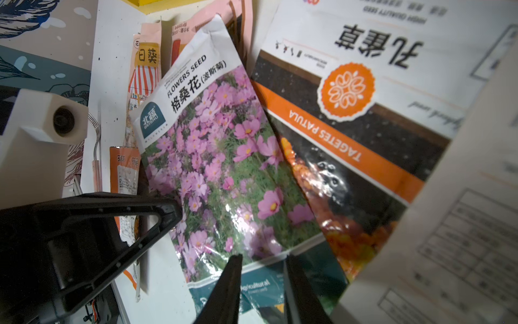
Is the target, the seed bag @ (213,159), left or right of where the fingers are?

left

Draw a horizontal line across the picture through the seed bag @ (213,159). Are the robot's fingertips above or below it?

below

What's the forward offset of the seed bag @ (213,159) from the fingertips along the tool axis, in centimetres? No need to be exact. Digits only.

4

